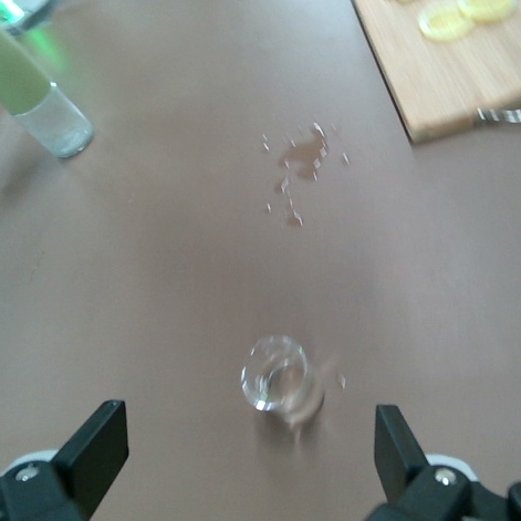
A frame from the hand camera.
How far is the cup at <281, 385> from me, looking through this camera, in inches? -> 13.2 inches.
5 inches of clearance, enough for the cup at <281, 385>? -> Yes
